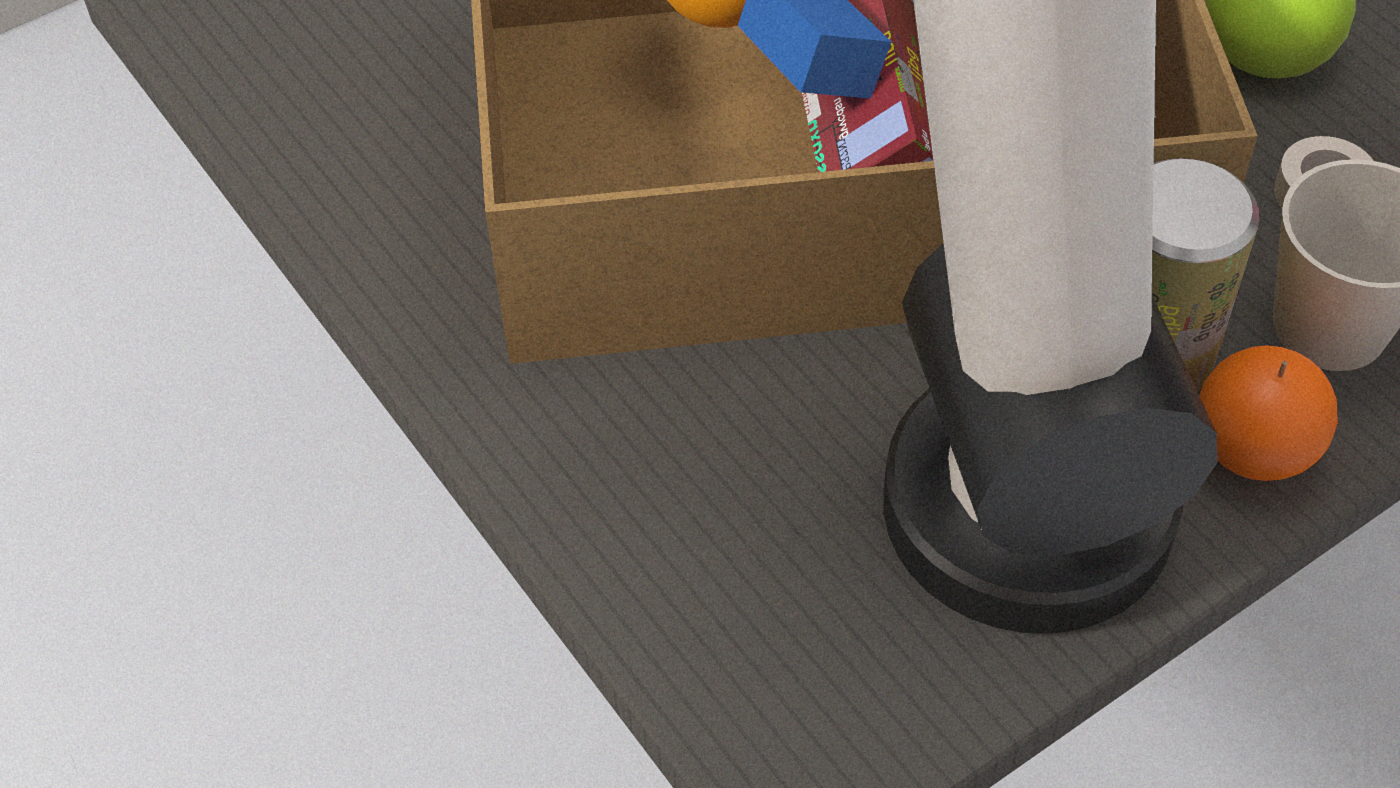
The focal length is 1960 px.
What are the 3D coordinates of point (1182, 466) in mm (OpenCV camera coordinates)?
(211, 32, 857)

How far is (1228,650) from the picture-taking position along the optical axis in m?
1.784

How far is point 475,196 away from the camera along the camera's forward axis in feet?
3.643

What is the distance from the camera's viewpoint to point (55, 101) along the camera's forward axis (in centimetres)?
223.7

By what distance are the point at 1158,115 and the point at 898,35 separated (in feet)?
0.566

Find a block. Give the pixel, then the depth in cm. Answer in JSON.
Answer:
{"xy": [818, 44], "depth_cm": 97.9}

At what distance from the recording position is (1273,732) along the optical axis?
1735 millimetres

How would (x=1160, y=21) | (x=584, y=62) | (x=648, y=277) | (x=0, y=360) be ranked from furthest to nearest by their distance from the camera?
(x=0, y=360)
(x=584, y=62)
(x=1160, y=21)
(x=648, y=277)

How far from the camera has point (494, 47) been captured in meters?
1.178

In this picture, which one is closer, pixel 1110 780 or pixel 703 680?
pixel 703 680

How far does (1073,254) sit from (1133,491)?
0.522ft

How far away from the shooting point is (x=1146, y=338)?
2.754 ft

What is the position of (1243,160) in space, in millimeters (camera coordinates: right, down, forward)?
(271, -116, 975)

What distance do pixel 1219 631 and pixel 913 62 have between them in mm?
933

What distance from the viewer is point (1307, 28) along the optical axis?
109.8 cm

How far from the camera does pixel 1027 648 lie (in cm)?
93.0

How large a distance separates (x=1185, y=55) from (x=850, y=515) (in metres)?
0.311
